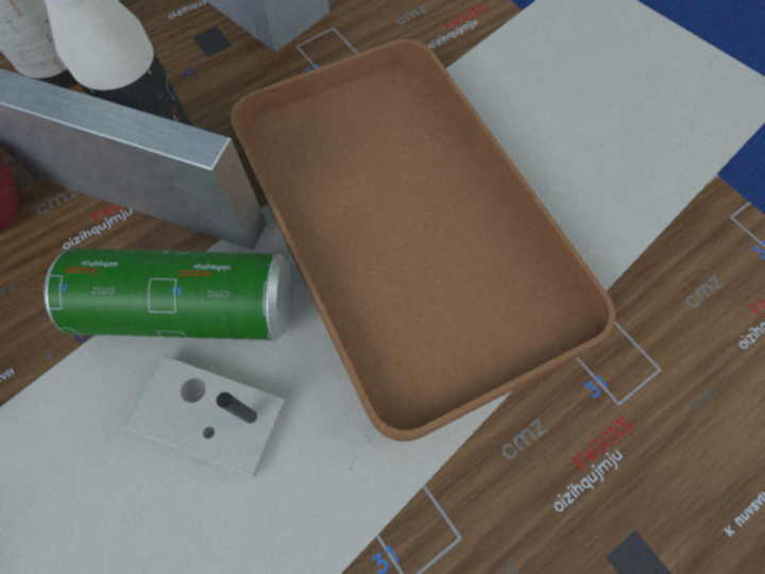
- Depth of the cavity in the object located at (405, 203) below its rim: 2.1 cm
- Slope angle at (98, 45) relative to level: 69°
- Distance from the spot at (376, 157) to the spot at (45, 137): 21.3 cm
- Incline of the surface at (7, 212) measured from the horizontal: 68°
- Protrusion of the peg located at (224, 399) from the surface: 5.3 cm
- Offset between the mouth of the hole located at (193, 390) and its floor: 1.0 cm
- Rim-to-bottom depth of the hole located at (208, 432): 0.8 cm
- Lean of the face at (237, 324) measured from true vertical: 29°
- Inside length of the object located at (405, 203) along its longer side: 26.7 cm
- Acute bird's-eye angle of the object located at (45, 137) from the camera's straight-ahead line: 70°
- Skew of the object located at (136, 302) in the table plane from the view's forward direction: 88°
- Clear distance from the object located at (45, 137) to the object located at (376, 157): 0.6 cm
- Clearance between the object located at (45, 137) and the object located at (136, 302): 1.8 cm
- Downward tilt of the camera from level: 67°
